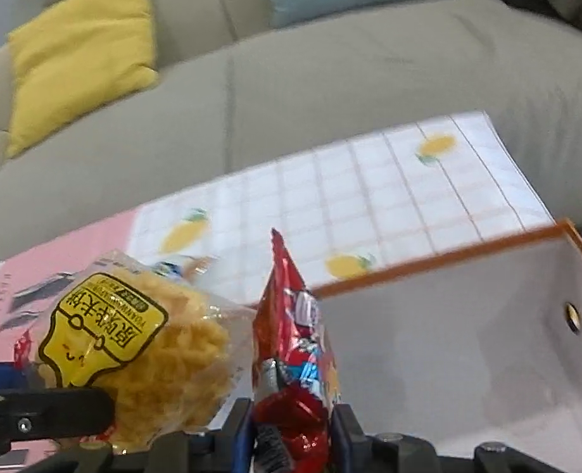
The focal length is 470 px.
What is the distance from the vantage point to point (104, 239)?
25.09 inches

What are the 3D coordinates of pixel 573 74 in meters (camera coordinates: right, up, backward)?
(0.446, 0.276, -0.636)

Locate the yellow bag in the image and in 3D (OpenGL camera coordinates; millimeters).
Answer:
(138, 350), at (-56, -40, -163)

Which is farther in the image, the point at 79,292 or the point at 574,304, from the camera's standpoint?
the point at 574,304

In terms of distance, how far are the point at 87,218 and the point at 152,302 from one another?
0.608 m

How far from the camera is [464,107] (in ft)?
2.073

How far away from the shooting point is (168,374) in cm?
16.4

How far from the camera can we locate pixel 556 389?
0.994 ft

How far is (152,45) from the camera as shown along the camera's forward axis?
1.052m

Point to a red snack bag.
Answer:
(296, 375)

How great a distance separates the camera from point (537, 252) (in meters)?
0.277

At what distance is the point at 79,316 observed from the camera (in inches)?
6.71

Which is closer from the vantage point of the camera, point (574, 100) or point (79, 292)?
point (79, 292)

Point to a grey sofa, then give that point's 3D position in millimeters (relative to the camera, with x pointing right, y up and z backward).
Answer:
(366, 65), at (126, 294, -769)

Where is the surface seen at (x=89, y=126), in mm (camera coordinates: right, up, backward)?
(-439, 252, -966)

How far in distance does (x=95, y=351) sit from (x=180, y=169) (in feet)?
1.943

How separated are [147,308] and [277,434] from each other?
0.275 ft

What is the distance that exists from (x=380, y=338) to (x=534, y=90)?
0.517m

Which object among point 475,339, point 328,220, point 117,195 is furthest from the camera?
point 117,195

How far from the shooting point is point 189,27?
115.1 centimetres
